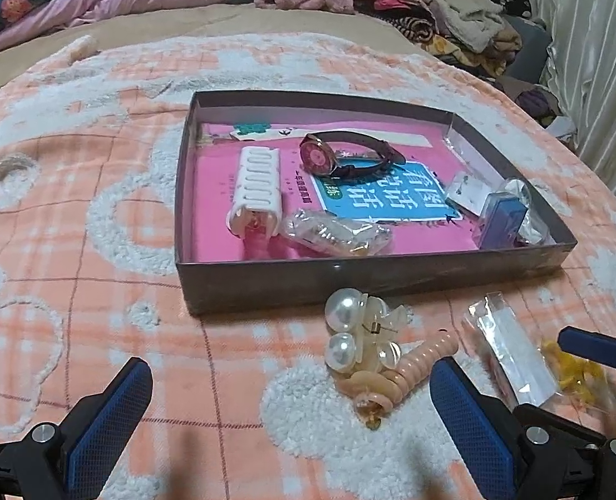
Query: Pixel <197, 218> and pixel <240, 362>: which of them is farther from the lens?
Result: pixel <197, 218>
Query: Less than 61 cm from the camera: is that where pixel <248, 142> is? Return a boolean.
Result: true
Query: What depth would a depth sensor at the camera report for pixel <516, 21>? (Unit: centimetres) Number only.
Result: 135.4
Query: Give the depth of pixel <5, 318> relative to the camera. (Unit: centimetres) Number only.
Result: 13.9
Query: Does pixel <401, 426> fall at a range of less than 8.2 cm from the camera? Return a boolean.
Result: false
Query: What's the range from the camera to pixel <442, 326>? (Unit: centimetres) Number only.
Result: 20.0
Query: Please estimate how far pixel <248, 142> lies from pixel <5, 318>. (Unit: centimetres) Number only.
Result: 24.5
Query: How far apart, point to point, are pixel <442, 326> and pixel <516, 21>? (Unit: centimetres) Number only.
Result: 210.3
